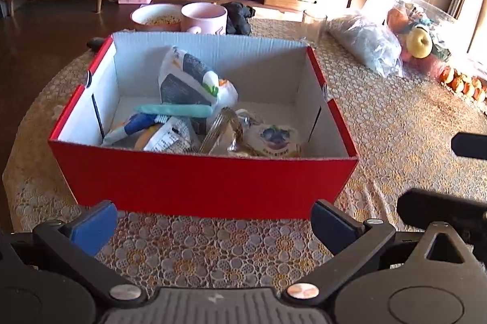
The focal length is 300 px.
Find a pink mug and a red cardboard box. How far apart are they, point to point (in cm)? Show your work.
Pink mug: pixel (196, 21), depth ≈ 47.5 cm
Red cardboard box: pixel (277, 77), depth ≈ 43.0 cm
Offset across the image ≈ 15.9 cm
Depth offset = 47.5 − 43.0 = 4.5 cm
Total distance = √(offset across the image² + depth offset²) = √(15.9² + 4.5²) = 16.5 cm
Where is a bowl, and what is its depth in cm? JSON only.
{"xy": [144, 14], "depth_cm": 58.1}
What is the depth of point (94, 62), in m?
0.335
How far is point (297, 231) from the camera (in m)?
0.310
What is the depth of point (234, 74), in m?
0.429
